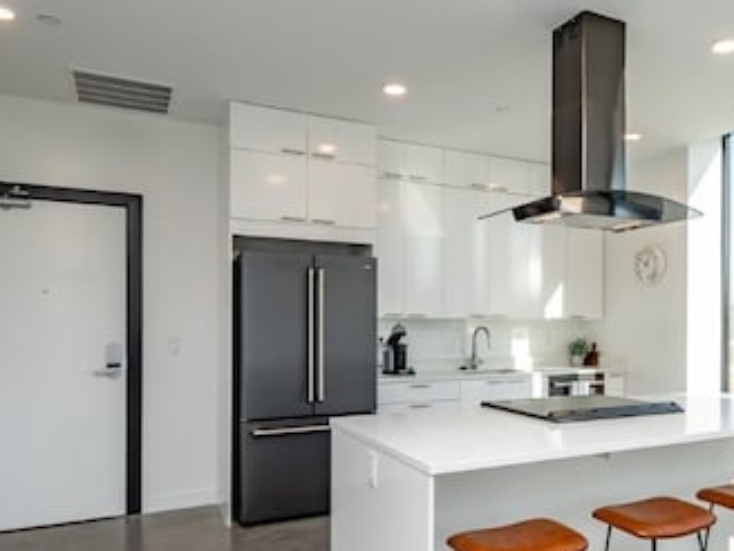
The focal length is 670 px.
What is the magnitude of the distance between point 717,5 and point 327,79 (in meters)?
2.14

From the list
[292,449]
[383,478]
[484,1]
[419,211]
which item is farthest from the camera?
[419,211]

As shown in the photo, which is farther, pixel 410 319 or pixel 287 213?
pixel 410 319

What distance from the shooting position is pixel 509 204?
5663 millimetres

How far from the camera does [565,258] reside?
230 inches

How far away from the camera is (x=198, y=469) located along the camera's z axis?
495cm

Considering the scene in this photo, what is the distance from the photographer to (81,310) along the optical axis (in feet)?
15.5

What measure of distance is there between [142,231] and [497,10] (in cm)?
292

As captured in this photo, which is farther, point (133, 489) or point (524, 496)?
point (133, 489)

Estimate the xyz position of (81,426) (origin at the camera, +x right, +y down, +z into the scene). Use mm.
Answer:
(-1786, 992, 4696)

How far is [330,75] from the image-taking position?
400cm

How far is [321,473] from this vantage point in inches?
176

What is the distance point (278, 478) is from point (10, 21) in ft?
9.19

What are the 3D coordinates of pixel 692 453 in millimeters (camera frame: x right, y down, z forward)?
(1453, 795, 2757)

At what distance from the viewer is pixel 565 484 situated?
253 centimetres

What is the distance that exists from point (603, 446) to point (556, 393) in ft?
11.5

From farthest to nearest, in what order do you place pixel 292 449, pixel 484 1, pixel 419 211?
pixel 419 211
pixel 292 449
pixel 484 1

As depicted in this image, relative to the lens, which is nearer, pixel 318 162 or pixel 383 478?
pixel 383 478

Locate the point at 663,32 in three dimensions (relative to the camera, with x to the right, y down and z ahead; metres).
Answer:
(1.43, -1.17, 3.12)

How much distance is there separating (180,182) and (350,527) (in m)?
3.16

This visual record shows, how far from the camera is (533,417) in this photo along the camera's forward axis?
8.55ft

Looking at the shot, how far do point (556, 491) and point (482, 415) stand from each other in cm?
43

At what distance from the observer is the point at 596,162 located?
9.48 ft
